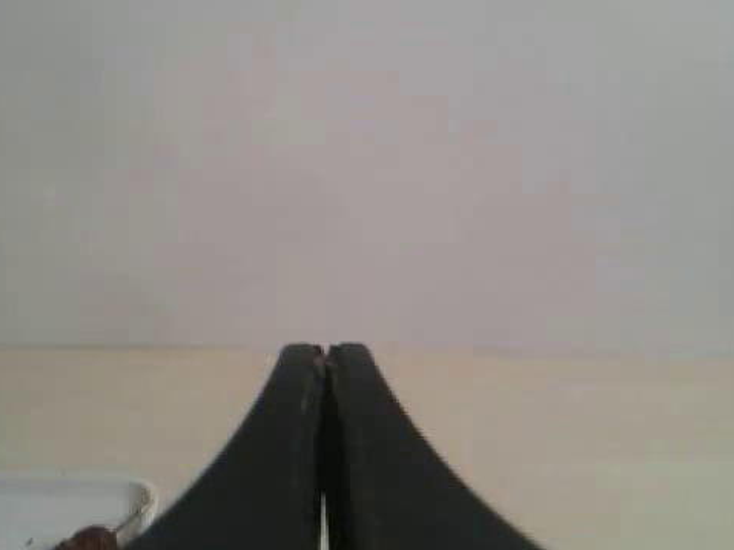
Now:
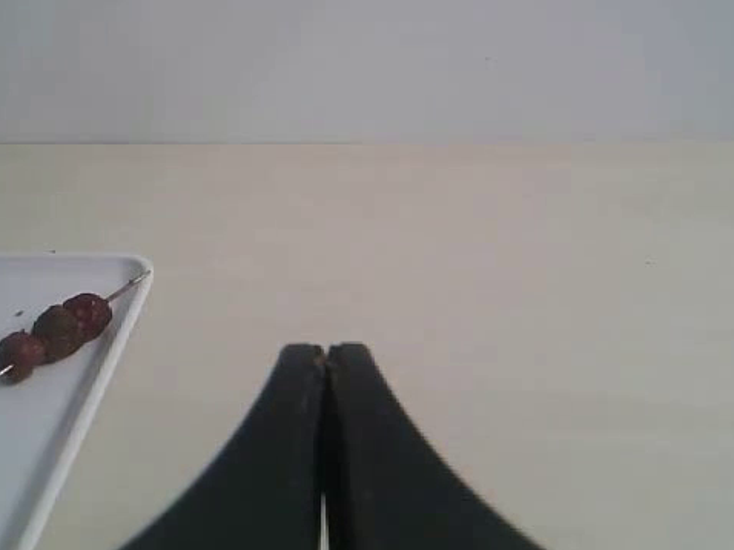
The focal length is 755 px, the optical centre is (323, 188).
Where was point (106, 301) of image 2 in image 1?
[114, 534]
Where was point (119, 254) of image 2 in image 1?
[124, 476]
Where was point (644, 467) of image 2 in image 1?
out of view
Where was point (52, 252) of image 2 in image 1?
[62, 473]
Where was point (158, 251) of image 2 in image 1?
[162, 471]
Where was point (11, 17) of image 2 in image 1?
[37, 234]
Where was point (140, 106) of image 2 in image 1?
[148, 313]
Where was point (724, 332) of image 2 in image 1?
out of view
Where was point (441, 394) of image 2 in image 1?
out of view
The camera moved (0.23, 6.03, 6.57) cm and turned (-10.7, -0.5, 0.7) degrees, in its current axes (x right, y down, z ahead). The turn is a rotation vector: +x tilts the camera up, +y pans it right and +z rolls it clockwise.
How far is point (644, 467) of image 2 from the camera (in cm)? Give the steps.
Match in image 1: out of view, so can't triangulate
Depth ≈ 36.2 cm
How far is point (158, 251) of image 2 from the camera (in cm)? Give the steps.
Match in image 1: (162, 471)
Lens distortion: small
With the camera's turn undone = (162, 471) rotated by (10.7, 0.5, -0.7) degrees = (179, 320)
Parallax in y = 320 - 251 = 69 px
Pixels from centre = 320 - 188 = 132 px
Depth = (focal length · move down - pixels from centre · move ahead) / parallax = (755 · 6.03 - 132 · 6.57) / 69 = (4552.65 - 867.24) / 69 = 3685.41 / 69 = 53.4 cm
